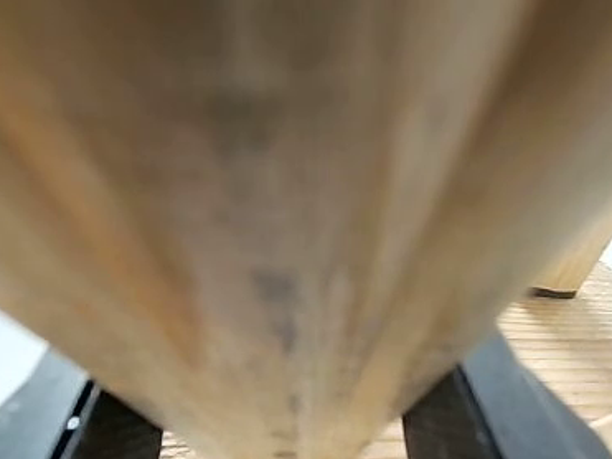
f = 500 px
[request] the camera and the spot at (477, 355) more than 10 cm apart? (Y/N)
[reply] N
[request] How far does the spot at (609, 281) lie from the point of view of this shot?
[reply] 0.216 m
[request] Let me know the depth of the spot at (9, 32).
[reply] 0.032 m
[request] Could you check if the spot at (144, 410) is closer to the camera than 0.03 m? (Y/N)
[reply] N
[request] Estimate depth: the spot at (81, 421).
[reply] 0.061 m
